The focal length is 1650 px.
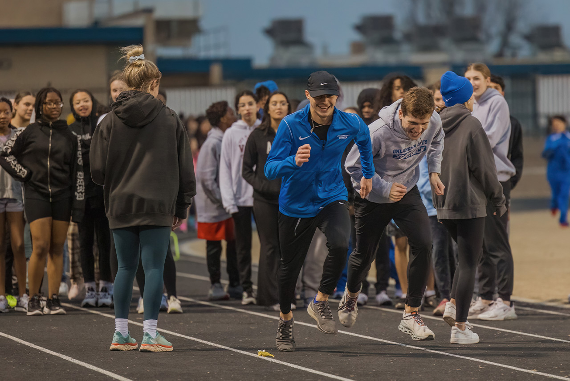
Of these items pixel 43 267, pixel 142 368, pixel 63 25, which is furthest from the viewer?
pixel 63 25

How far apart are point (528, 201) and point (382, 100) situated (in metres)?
36.9

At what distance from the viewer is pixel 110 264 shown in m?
16.4

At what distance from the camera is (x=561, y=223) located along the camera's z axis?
35.8m

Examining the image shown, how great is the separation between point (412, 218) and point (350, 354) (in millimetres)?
1162

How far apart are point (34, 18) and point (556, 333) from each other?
168ft

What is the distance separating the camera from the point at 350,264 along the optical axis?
1312 centimetres

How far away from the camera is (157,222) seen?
11852 millimetres

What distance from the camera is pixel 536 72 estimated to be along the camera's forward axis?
7037 centimetres

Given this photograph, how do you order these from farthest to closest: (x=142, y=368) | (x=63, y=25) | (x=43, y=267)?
(x=63, y=25) > (x=43, y=267) > (x=142, y=368)

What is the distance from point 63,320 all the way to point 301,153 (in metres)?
4.78

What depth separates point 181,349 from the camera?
12687 millimetres

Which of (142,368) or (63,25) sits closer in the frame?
(142,368)

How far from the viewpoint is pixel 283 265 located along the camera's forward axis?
41.9 feet

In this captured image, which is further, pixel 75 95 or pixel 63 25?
pixel 63 25

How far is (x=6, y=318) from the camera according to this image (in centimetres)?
1554

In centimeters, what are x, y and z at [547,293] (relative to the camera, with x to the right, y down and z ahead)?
(305, 120, 1912)

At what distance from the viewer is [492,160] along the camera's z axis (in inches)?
521

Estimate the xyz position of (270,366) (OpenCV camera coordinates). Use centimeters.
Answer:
(-10, 123, 1152)

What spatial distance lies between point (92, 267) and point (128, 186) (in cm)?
564

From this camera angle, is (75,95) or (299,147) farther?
(75,95)

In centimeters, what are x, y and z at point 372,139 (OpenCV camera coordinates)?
(68, -39, 1277)

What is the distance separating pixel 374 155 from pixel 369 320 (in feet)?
10.2
